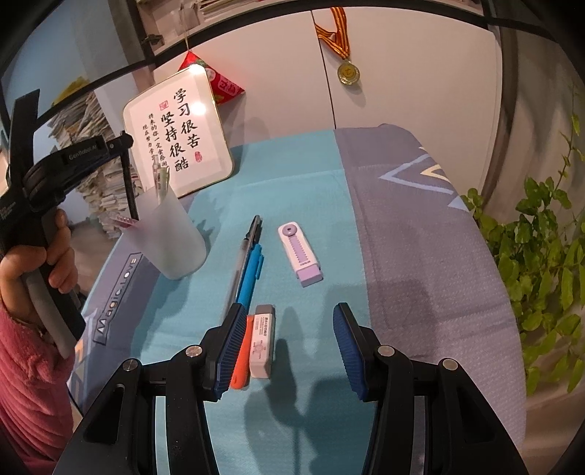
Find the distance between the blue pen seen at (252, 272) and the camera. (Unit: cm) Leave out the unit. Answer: 22.5
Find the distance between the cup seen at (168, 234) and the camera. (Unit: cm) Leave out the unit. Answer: 21.0
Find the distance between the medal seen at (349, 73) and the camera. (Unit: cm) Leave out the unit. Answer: 42.2
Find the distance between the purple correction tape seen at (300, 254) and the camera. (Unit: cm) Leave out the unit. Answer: 21.6
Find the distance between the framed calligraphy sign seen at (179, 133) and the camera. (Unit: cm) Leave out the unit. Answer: 33.5
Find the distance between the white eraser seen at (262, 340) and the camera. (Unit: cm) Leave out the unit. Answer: 17.1
